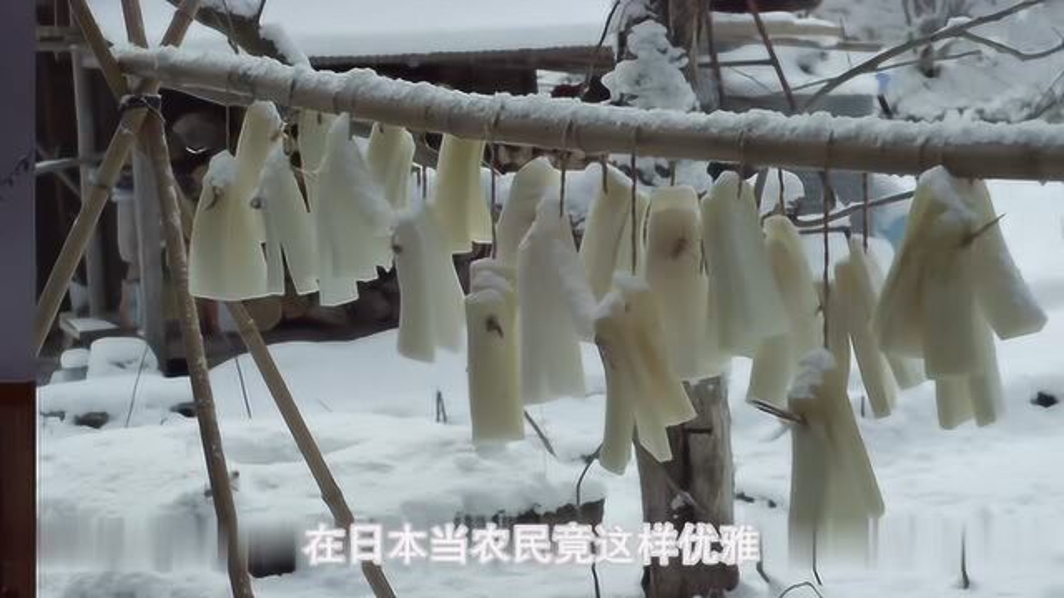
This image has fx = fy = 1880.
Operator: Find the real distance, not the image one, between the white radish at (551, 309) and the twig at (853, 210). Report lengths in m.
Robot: 0.87
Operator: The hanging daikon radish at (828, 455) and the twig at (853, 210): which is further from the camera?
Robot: twig
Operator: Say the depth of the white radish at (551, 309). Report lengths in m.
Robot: 1.95
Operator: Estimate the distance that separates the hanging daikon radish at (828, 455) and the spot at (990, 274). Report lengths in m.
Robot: 0.24
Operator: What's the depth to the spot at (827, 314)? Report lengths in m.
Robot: 1.89
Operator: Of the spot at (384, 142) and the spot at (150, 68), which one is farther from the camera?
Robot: spot at (150, 68)
